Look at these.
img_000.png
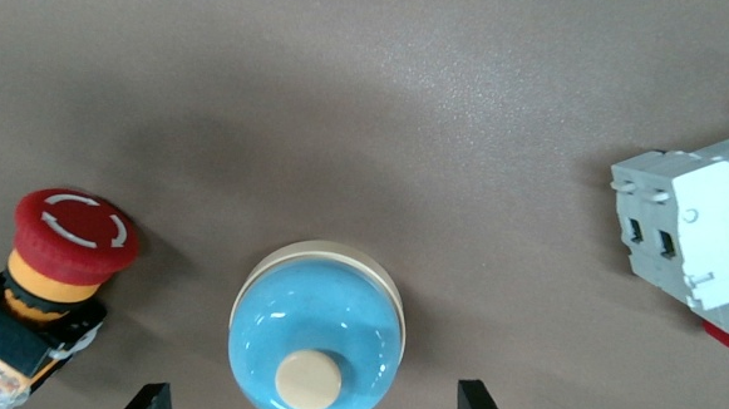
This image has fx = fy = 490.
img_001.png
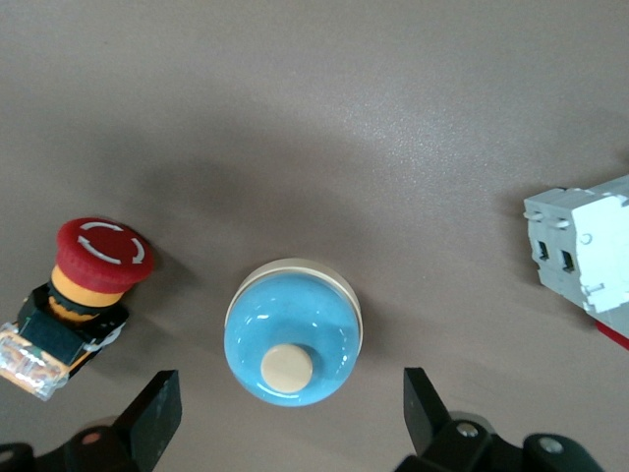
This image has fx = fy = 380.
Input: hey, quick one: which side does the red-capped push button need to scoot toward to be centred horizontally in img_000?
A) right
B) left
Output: A)
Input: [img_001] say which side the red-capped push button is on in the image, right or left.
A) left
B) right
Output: A)
